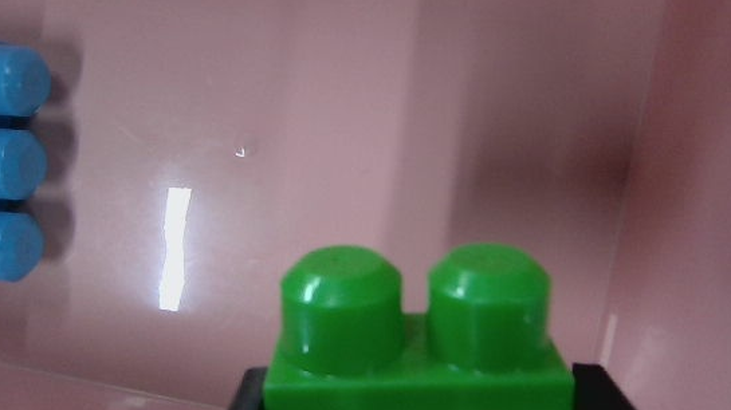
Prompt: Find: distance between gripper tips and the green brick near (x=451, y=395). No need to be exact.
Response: 3 centimetres

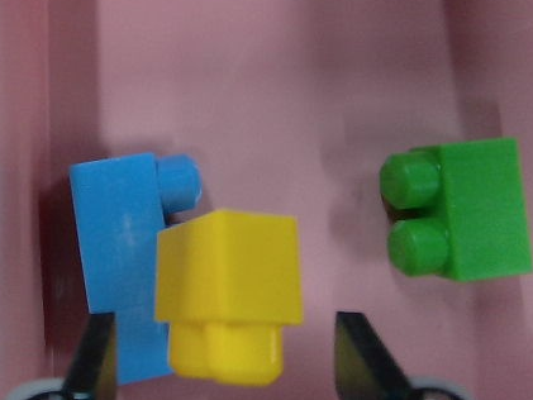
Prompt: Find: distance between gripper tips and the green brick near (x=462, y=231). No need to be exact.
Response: 16 centimetres

